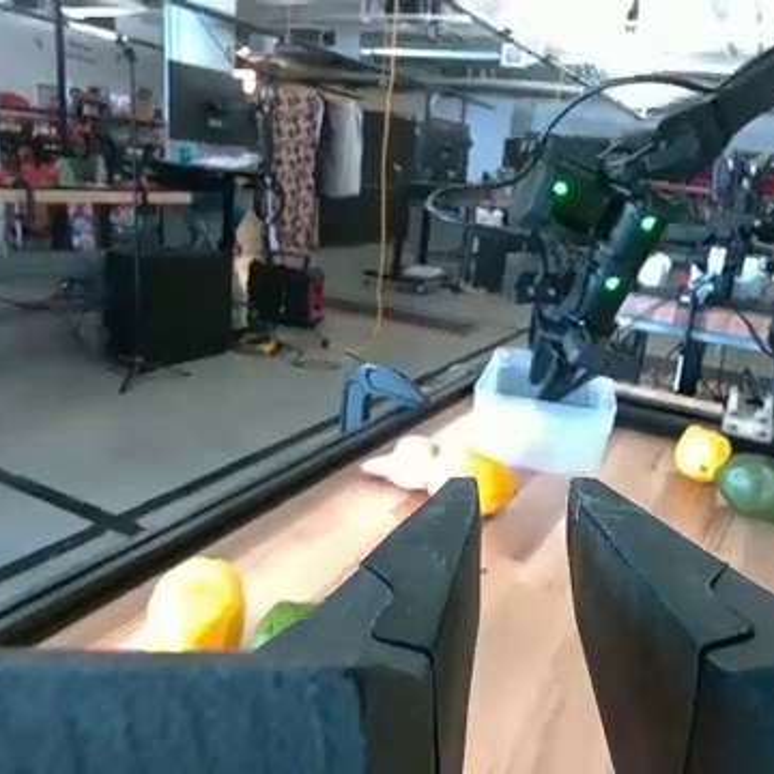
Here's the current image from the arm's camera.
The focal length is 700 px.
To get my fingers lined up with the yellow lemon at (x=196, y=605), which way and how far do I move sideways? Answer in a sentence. With respect to the gripper tips, the lateral displacement of the yellow lemon at (x=196, y=605) is 137 millimeters to the left.
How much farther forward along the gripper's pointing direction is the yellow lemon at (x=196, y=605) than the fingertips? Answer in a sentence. To be level with the yellow lemon at (x=196, y=605), the gripper must still advance 174 millimeters.
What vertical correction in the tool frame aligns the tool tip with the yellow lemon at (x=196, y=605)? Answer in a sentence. The TCP, moving up or down in the tool frame to center on the yellow lemon at (x=196, y=605), needs to go 149 millimeters down.
